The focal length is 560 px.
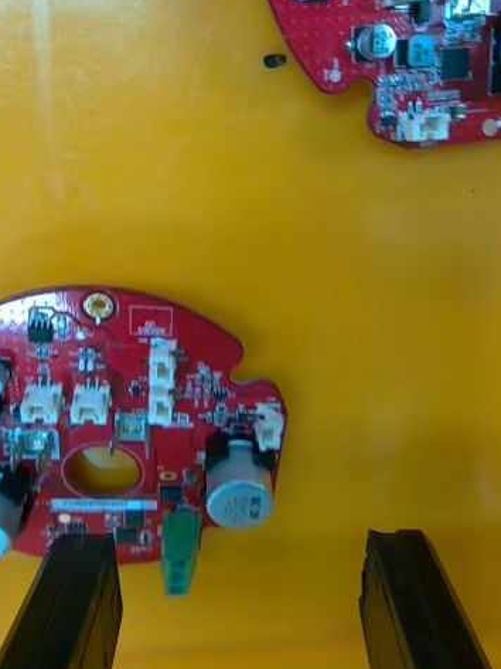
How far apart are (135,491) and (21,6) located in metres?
0.119

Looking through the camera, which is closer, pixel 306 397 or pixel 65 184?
pixel 65 184

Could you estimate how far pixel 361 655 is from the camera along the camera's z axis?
0.186 metres

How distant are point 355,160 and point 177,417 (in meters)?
0.077

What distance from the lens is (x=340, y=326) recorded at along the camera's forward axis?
146 mm

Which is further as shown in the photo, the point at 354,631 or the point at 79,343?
the point at 354,631

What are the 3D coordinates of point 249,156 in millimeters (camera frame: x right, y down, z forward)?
(0, -42, 127)

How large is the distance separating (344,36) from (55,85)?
63mm

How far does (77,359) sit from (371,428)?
82mm

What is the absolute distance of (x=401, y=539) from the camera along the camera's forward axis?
101 millimetres

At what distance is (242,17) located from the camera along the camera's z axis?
116 mm

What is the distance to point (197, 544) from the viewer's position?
0.158 meters

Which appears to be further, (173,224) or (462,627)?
(173,224)

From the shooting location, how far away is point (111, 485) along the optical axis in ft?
0.506

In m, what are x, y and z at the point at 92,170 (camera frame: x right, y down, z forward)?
(-0.036, -0.038, 0.125)

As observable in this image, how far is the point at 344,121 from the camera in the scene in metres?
0.126

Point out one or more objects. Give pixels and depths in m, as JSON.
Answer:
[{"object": "circuit board", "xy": [105, 428], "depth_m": 0.142}]

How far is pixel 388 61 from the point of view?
111 mm
